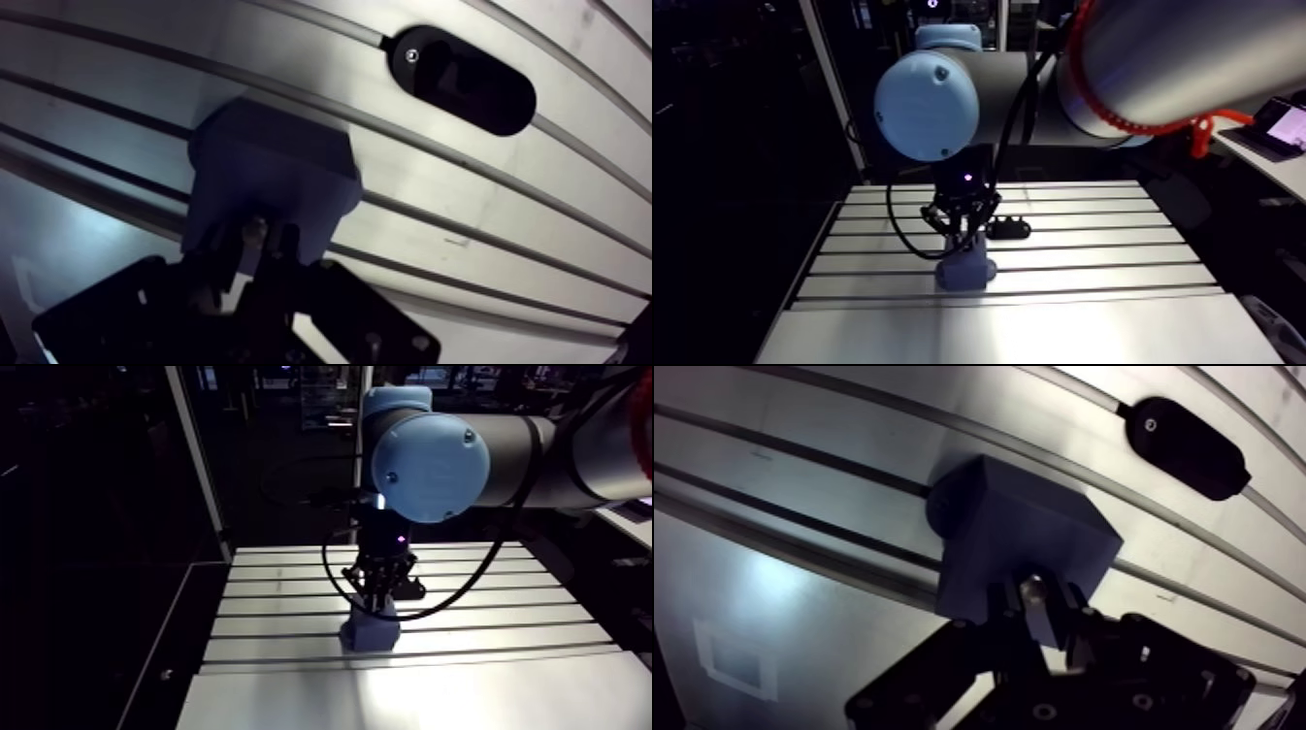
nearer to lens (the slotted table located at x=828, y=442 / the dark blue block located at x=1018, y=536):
dark blue block
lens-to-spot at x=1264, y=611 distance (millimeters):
284
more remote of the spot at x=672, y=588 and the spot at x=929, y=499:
spot at x=672, y=588
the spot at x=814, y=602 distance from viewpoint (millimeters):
269
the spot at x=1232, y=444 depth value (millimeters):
202
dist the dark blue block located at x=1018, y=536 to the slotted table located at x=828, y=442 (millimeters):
137
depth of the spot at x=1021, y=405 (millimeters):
209
